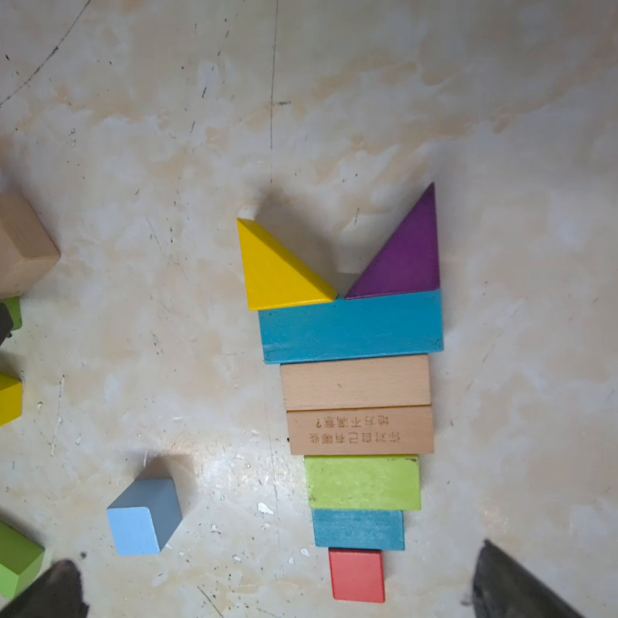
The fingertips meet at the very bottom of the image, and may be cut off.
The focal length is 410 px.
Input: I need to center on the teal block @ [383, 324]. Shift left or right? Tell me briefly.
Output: The teal block @ [383, 324]? right.
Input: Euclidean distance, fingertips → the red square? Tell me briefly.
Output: Approximately 6.1 inches.
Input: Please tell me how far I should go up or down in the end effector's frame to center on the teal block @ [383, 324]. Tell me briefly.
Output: A correction of 0.4 inches up.
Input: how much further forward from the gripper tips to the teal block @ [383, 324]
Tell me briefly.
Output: About 4.8 inches along the axis.
